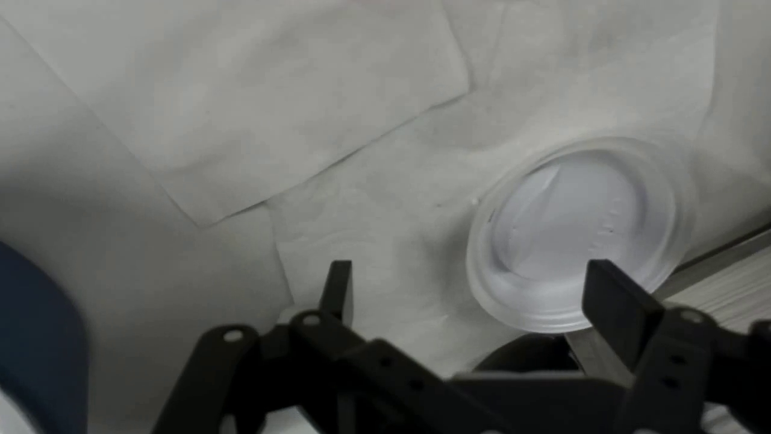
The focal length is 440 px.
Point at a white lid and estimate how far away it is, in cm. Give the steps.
Pixel: (595, 201)
Endpoints: (472, 291), (687, 172)
Apparent size = √((687 − 472)² + (291 − 172)²) = 246 px
Physical size ≈ 10.2 cm
Depth = focal length × physical size / apparent size = 440 × 10.2 / 246 = 18.2 cm
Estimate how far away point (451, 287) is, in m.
0.207
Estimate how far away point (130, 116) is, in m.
0.155
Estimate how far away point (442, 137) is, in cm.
16.8
